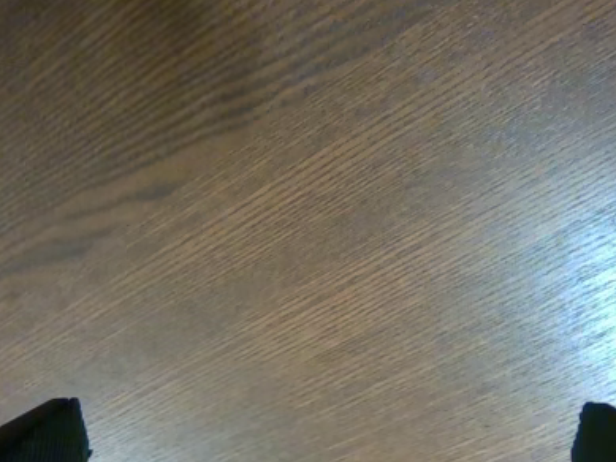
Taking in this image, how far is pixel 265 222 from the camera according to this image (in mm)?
220

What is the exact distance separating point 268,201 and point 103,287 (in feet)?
0.29

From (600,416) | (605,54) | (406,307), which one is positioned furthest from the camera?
(406,307)

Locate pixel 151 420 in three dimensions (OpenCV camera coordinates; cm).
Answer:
(-7.9, 9.5, 25.9)

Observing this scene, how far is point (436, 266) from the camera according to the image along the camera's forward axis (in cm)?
21.6

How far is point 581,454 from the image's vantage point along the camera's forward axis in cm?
9.0

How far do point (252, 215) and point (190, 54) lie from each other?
6.9cm

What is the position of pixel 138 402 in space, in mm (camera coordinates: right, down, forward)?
(-84, 86, 257)

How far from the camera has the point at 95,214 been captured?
229mm

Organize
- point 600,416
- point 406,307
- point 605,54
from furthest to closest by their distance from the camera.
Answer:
point 406,307 > point 605,54 > point 600,416

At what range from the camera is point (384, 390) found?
0.778ft

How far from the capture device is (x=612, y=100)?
0.616 ft

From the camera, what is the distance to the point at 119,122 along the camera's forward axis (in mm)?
215

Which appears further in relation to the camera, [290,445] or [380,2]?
[290,445]

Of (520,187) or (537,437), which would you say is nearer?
(520,187)

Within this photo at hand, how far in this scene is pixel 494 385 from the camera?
22.9 cm

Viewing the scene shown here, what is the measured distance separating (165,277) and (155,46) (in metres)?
0.10

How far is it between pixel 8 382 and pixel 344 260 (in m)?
0.18

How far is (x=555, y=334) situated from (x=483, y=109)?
0.336 feet

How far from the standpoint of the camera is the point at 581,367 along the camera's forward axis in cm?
22.1

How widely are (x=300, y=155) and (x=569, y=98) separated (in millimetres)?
105

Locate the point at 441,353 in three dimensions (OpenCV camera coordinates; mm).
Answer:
(60, 55, 228)

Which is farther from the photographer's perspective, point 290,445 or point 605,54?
point 290,445
